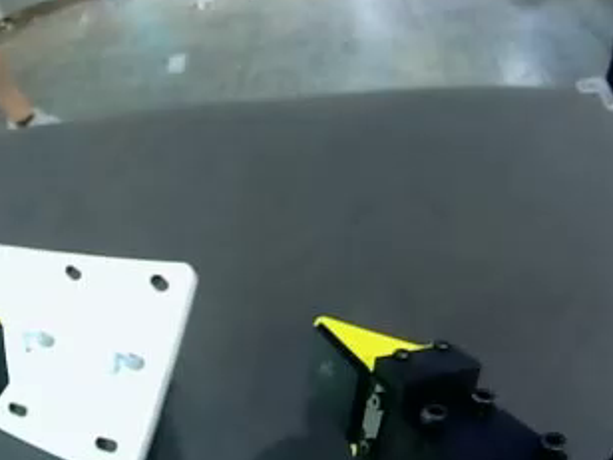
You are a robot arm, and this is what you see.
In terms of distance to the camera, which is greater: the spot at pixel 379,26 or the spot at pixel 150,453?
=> the spot at pixel 379,26
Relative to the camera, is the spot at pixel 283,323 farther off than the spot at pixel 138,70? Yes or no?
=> no
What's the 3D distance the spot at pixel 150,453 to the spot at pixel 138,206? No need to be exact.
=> roughly 0.2m
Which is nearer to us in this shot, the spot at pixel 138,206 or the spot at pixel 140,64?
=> the spot at pixel 138,206
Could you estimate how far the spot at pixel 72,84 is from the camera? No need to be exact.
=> roughly 1.9m
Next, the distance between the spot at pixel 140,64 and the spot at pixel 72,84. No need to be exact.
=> roughly 0.4m
